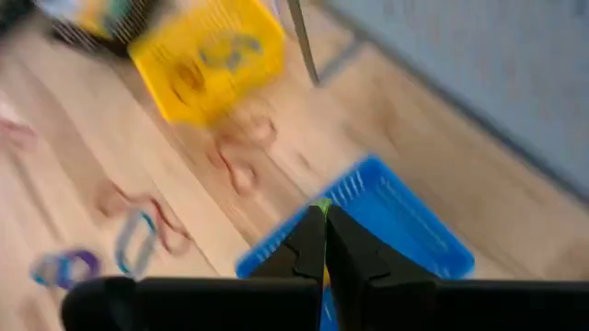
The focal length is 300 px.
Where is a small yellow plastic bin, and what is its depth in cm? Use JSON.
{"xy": [212, 56], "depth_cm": 38.5}
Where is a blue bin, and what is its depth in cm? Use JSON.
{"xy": [369, 191], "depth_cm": 29.5}
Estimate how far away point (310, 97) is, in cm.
34.3
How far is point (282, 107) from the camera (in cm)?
34.8
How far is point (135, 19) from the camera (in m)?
0.396
